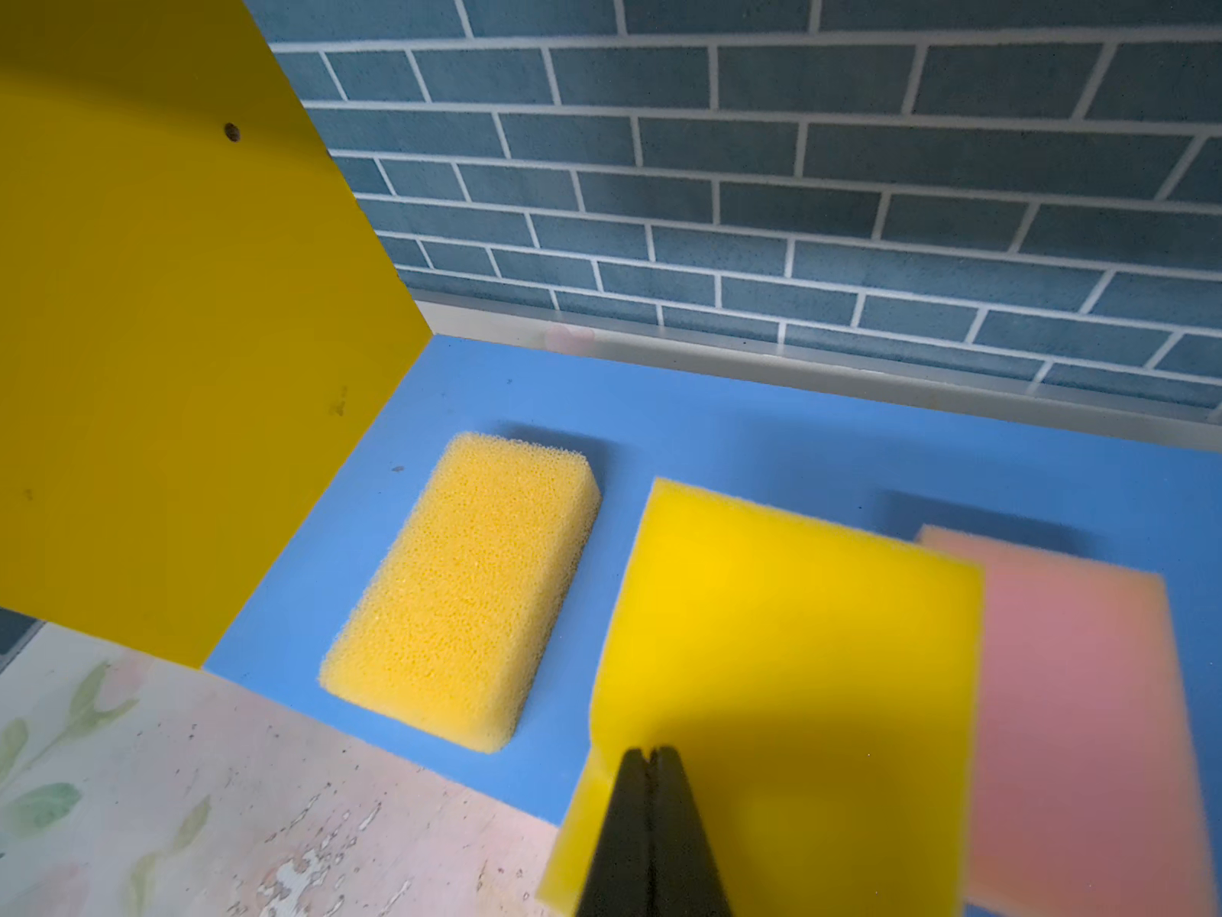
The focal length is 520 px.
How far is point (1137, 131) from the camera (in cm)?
29.6
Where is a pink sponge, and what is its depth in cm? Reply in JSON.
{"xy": [1087, 829], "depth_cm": 13.4}
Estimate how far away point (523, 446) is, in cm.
23.1
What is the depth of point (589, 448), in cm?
26.0
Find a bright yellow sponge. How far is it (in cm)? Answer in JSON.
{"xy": [441, 644], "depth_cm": 18.8}
